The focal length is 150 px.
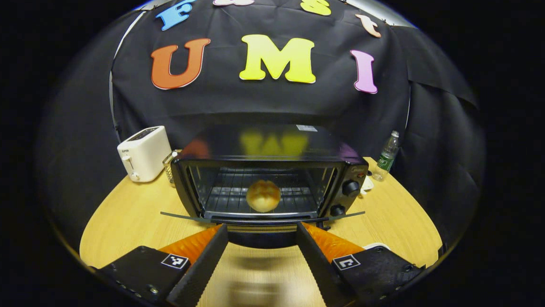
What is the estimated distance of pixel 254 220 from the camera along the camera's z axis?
0.262m

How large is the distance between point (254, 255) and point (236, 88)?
2.162 ft

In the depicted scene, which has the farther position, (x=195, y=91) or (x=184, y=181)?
(x=195, y=91)

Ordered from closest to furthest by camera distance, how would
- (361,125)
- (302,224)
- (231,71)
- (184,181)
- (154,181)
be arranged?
(302,224) < (184,181) < (154,181) < (231,71) < (361,125)

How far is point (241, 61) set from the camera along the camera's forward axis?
1.765 feet

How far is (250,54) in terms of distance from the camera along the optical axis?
1.740ft

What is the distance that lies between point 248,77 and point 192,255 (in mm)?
678

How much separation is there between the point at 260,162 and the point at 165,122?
0.648 meters

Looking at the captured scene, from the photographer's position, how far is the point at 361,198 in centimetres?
38.7

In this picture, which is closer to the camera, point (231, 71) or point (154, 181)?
point (154, 181)

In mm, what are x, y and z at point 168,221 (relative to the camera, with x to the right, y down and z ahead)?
(-250, 182, 265)

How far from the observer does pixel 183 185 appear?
0.217m

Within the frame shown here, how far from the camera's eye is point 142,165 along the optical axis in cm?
35.1

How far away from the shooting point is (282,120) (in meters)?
0.660

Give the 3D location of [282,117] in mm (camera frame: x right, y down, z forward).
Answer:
(46, -181, 655)

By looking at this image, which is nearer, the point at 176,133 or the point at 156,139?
the point at 156,139

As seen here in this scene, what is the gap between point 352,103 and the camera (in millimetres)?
650

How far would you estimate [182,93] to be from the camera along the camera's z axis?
551mm

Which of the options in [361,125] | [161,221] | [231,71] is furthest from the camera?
[361,125]

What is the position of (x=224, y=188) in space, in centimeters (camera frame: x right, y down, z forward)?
(-11.5, 9.4, 34.0)

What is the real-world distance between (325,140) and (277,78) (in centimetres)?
45.5

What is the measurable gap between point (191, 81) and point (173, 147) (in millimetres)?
372

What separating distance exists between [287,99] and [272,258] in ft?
2.110
